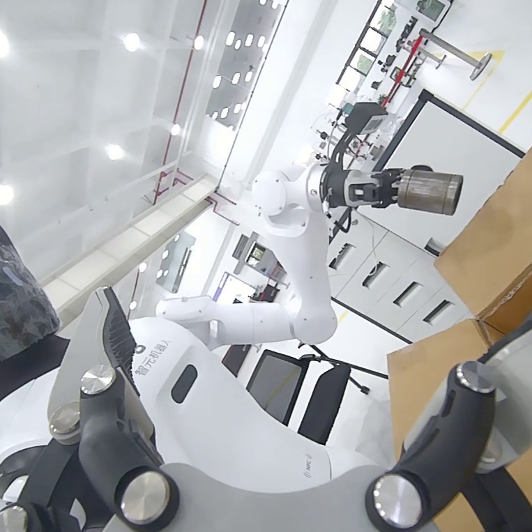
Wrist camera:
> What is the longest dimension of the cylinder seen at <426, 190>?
around 2.9 inches
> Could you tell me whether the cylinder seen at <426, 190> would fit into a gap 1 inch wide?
No
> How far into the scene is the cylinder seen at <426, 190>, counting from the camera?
Depth: 17.1 inches.
